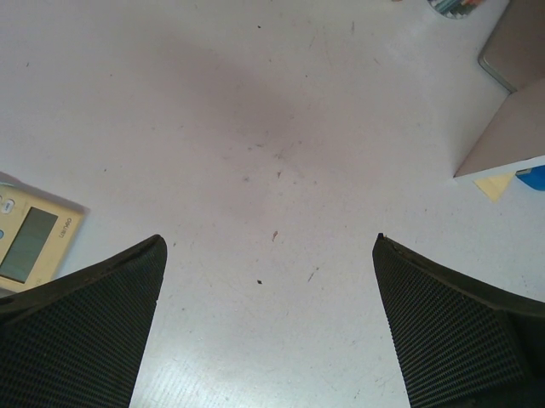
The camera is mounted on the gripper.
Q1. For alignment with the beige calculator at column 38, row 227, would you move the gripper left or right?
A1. Left

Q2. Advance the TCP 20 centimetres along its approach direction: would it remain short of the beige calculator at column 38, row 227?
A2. No

